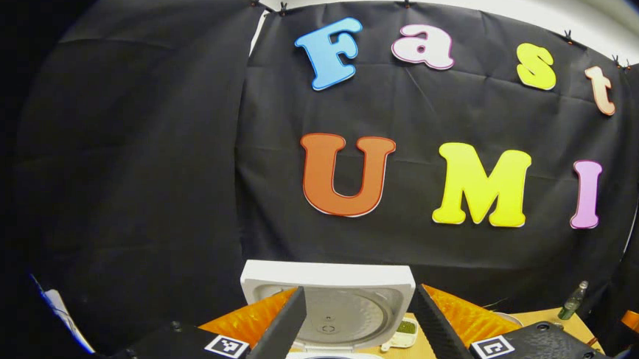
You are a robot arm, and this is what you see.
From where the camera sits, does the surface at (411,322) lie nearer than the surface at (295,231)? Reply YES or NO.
YES
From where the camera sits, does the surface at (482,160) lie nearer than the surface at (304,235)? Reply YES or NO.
YES
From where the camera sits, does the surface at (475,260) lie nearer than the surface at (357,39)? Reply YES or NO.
YES
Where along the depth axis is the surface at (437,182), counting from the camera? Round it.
Approx. 0.65 m
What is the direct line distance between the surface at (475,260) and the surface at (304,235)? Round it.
Approx. 0.59 m
